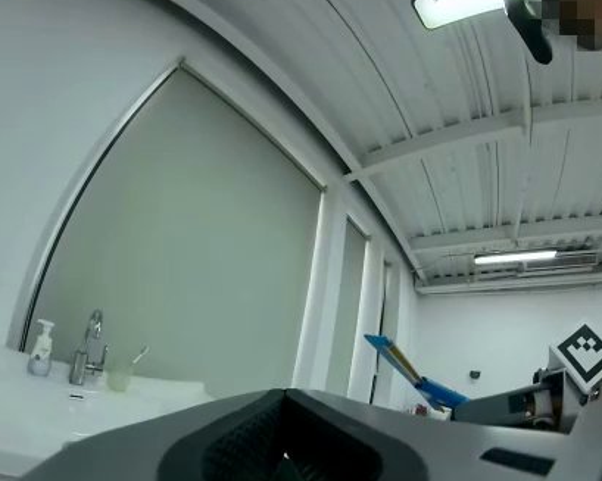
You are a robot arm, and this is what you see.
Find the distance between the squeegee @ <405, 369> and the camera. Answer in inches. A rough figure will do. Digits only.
7
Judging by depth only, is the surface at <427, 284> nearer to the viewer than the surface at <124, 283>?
no
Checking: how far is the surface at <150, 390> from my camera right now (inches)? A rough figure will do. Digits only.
23
